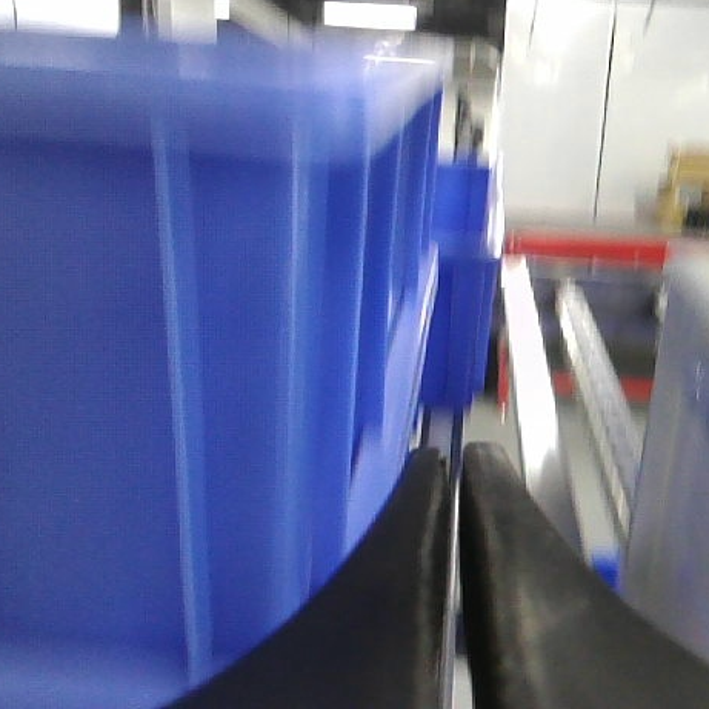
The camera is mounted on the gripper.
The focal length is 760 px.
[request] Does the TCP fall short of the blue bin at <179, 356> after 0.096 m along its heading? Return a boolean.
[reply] False
